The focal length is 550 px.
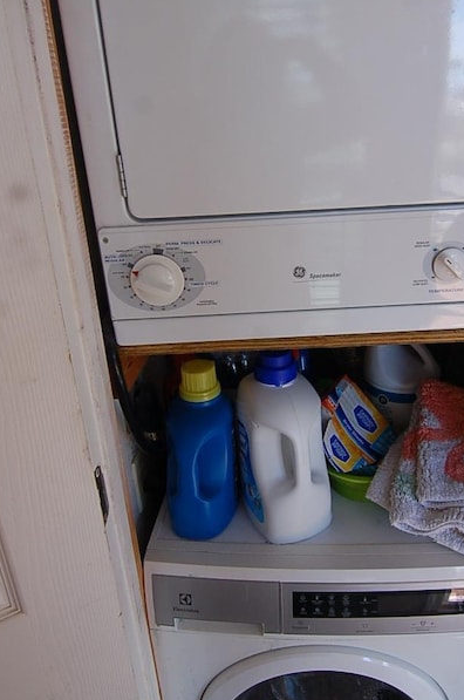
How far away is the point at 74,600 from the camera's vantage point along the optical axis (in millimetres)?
871

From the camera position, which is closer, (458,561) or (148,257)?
(148,257)

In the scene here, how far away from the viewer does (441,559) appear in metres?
1.05

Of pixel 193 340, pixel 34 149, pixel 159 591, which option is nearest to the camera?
pixel 34 149

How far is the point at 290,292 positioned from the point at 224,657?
775 mm

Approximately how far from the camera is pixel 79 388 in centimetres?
78

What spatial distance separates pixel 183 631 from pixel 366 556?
15.6 inches

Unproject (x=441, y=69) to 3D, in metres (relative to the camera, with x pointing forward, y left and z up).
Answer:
(0.72, -0.29, 0.39)

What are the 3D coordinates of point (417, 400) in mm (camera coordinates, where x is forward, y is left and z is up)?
(1129, -389, -103)

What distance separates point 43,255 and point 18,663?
610 millimetres

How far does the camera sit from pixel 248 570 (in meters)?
1.08

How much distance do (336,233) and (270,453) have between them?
0.47 meters

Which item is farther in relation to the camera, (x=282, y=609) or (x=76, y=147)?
(x=282, y=609)

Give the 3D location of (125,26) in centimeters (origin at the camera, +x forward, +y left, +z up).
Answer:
(73, 14, 44)

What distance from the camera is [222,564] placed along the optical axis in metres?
1.10

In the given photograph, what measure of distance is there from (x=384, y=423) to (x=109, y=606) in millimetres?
646

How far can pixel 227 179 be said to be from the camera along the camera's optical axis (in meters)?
0.80

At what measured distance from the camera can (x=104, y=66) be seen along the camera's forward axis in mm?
749

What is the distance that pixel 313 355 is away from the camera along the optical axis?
1.39 m

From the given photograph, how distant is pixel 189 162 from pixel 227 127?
8 cm

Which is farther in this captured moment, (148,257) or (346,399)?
(346,399)

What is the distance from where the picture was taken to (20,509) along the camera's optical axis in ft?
2.57

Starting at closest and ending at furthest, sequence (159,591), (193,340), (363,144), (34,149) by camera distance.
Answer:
(34,149), (363,144), (193,340), (159,591)
